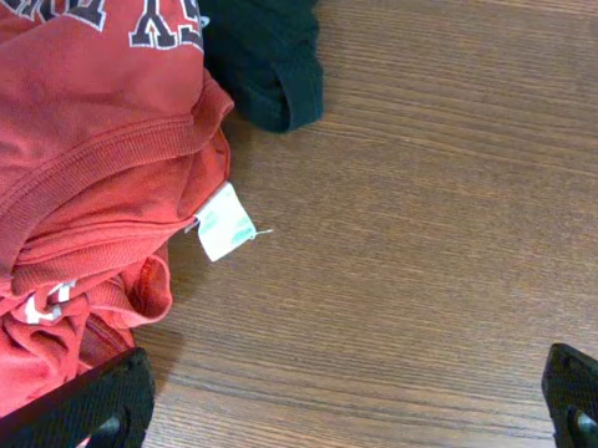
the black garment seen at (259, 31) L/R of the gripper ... Left
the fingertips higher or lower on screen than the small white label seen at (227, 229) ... Lower
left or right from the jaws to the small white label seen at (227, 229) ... Left
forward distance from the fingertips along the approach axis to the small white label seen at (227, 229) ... 0.146 m
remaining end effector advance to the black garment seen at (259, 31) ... 0.189 m
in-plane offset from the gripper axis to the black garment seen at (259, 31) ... Left: 0.053 m, up: 0.070 m
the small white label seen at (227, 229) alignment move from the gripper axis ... Left: 0.073 m, down: 0.037 m
